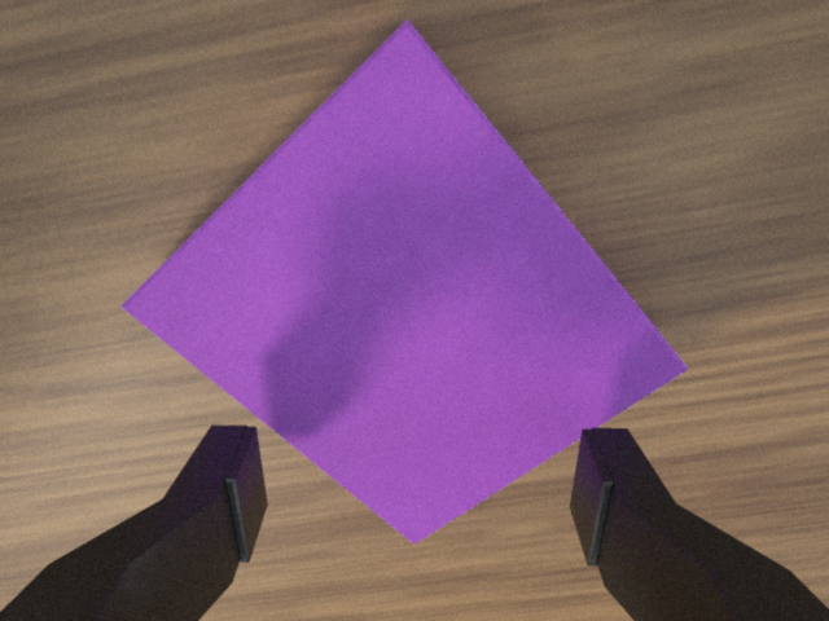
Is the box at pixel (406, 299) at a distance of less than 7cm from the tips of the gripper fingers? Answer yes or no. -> yes
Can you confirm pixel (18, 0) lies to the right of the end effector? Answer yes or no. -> no
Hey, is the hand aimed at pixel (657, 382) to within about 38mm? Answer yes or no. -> no
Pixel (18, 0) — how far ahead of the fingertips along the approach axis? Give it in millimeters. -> The forward distance from the fingertips along the tool axis to pixel (18, 0) is 33mm.
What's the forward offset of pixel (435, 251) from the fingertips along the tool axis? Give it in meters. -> In the pointing direction, the distance still to close between the jaws and pixel (435, 251) is 0.013m.
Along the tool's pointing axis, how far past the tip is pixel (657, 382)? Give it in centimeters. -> The forward offset of pixel (657, 382) from the gripper's fingertips along the tool axis is 1.3cm.
